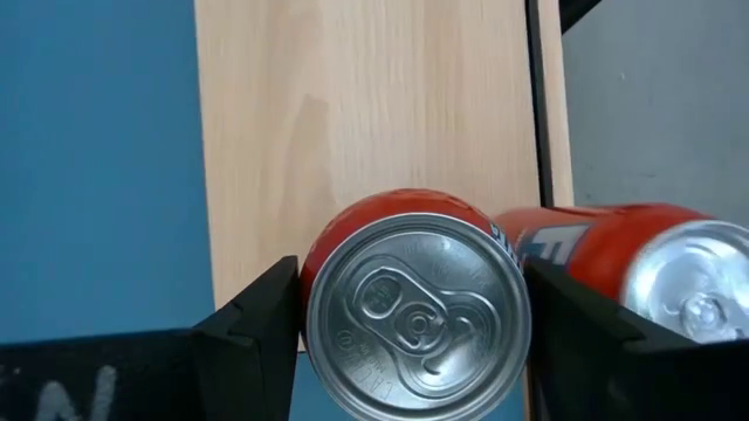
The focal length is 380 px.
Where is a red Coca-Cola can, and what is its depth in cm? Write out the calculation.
Pixel: (417, 325)
Endpoints: (306, 304), (528, 304)
Size in pixels = 528 − 306 = 222 px
Physical size ≈ 5.2 cm
Depth = focal length × physical size ÷ size in pixels = 380 × 5.2 ÷ 222 = 8.9 cm
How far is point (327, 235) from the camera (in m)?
0.095
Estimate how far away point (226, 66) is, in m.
0.219
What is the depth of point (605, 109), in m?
1.171
